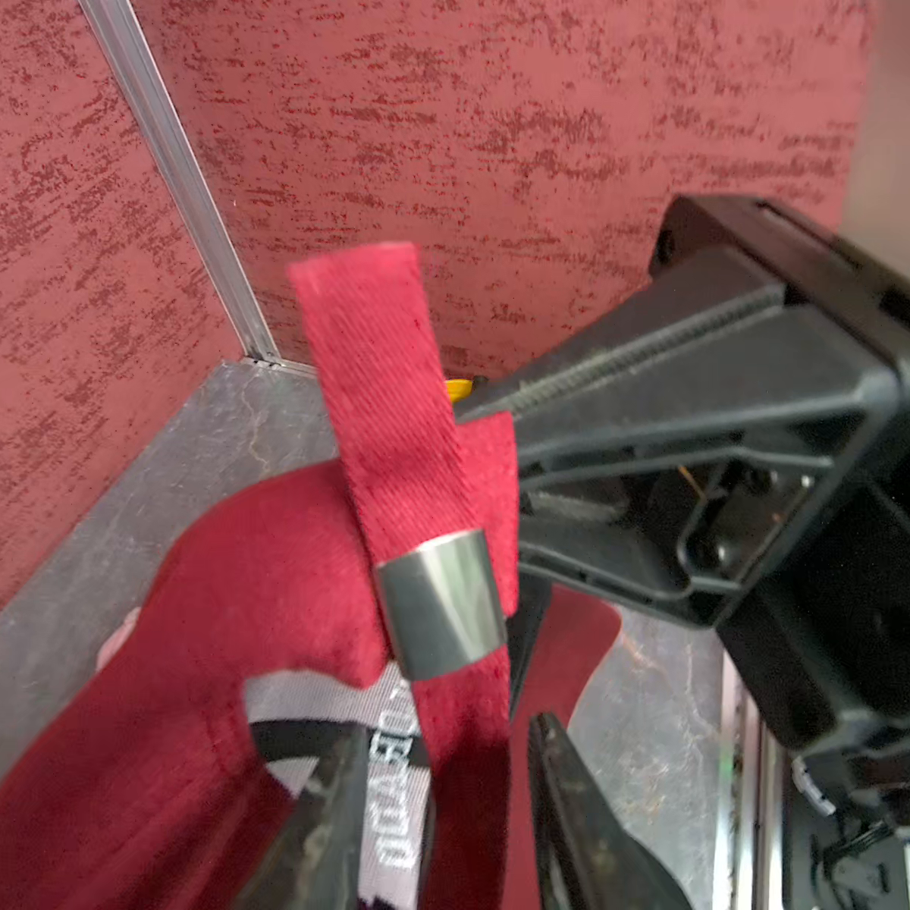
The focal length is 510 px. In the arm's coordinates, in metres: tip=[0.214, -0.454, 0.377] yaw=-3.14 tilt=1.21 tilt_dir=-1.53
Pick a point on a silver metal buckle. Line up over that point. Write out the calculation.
Silver metal buckle: at (439, 604)
Spot straight below the gripper: (448, 740)
Gap right in the image ≈ 0.002 m
Gap up in the image ≈ 0.010 m
Image right, in the arm's axes = (cos(yaw), sin(yaw)) = (cos(-3.14), sin(-3.14)) = (-1.000, -0.002)
Image up, in the arm's axes = (-sin(yaw), cos(yaw)) = (0.002, -1.000)
Move = gap right · image right + gap up · image up = 0.002 · (-1.000, -0.002) + 0.010 · (0.002, -1.000) = (-0.002, -0.010) m
Goal = tip + move = (0.214, -0.454) + (-0.002, -0.010) = (0.212, -0.464) m
Distance to move = √((-0.002)² + (-0.010)²) = 0.010 m
Lined up to begin with (within 0.02 m)? 0.010 < 0.02, so yes
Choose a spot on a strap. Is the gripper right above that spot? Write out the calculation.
Strap: at (380, 380)
Spot straight below the gripper: (448, 740)
Gap right in the image ≈ -0.004 m
Gap up in the image ≈ 0.031 m
Image right, in the arm's axes = (cos(yaw), sin(yaw)) = (cos(-3.14), sin(-3.14)) = (-1.000, -0.002)
Image up, in the arm's axes = (-sin(yaw), cos(yaw)) = (0.002, -1.000)
Move = gap right · image right + gap up · image up = -0.004 · (-1.000, -0.002) + 0.031 · (0.002, -1.000) = (0.004, -0.031) m
Goal = tip + move = (0.214, -0.454) + (0.004, -0.031) = (0.218, -0.485) m
Distance to move = √(0.004² + (-0.031)²) = 0.031 m
Lined up (within 0.02 m)? 0.031 ≥ 0.02, so no
